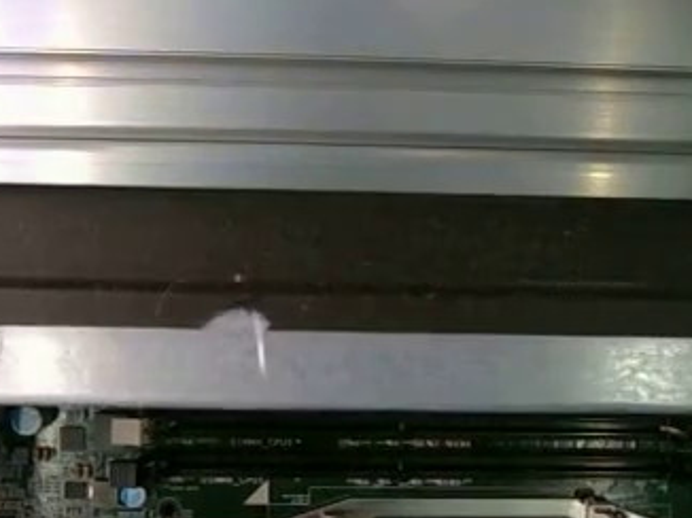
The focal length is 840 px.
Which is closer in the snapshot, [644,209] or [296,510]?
[644,209]

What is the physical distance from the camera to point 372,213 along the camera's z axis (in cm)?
7.0

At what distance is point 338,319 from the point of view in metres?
0.071

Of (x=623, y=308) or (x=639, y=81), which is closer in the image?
(x=623, y=308)

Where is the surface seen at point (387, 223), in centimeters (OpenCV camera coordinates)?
(0.3, -0.3, 7.1)

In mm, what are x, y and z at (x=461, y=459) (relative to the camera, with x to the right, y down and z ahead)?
(30, 52, 221)

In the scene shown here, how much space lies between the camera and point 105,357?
70 millimetres

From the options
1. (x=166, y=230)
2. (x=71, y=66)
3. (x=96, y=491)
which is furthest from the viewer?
(x=71, y=66)

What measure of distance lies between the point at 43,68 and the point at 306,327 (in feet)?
0.661

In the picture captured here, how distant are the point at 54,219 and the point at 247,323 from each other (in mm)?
18

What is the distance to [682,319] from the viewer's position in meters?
0.074

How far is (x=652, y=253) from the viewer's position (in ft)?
0.238

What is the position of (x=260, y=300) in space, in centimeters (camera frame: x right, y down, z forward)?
(-0.7, 0.4, 7.1)

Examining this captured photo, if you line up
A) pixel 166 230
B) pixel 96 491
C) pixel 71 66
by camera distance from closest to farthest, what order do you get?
pixel 166 230 → pixel 96 491 → pixel 71 66

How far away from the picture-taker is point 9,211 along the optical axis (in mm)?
68

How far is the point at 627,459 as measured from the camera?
22.4 cm

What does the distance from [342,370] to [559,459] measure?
0.546ft

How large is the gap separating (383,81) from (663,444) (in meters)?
0.128

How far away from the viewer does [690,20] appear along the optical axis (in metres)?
0.255

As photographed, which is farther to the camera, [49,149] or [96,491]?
[49,149]

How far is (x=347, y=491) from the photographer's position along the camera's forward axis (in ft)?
0.719

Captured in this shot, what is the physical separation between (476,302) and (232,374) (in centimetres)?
2.2
